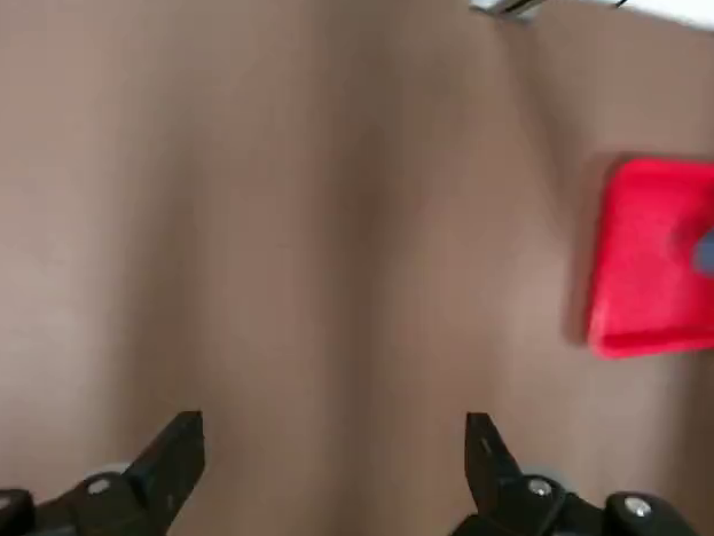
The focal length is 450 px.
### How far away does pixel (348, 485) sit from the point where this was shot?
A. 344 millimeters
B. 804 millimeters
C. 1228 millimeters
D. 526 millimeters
D. 526 millimeters

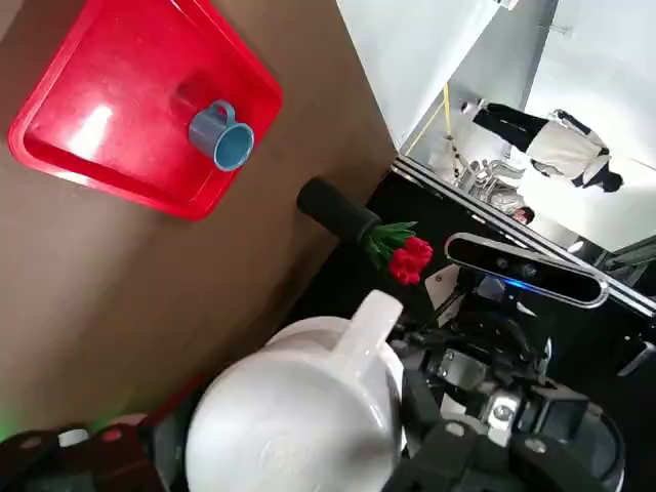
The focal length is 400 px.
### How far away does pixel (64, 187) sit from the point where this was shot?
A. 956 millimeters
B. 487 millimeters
B. 487 millimeters

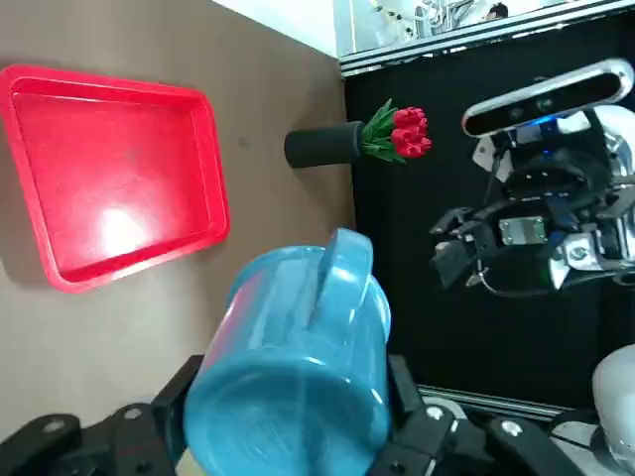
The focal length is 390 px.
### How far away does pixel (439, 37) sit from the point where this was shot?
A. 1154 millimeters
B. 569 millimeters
A. 1154 millimeters

